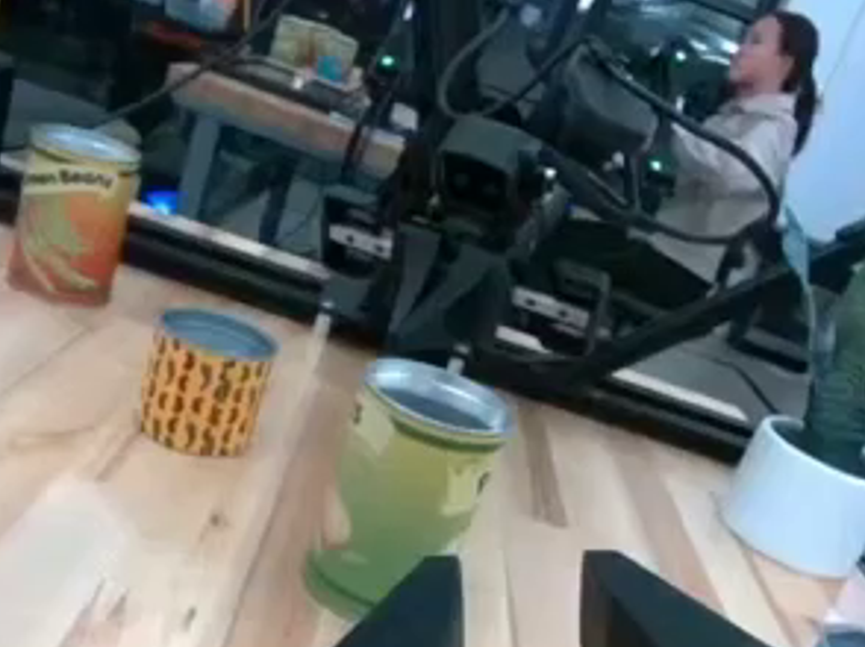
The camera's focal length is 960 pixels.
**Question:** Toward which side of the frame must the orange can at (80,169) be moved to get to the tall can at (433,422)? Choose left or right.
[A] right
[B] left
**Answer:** A

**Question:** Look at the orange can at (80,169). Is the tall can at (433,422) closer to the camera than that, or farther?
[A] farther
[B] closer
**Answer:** B

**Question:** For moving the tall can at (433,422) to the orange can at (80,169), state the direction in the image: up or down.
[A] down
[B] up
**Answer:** B

